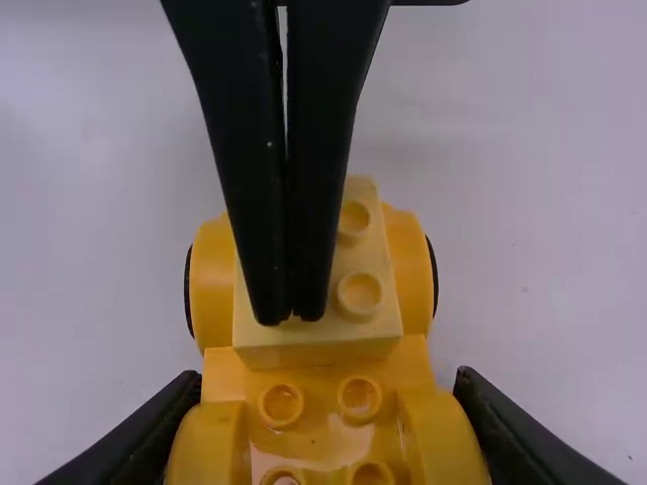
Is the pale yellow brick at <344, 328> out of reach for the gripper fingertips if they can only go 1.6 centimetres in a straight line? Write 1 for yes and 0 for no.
1
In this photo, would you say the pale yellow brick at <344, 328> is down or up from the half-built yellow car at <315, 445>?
Up
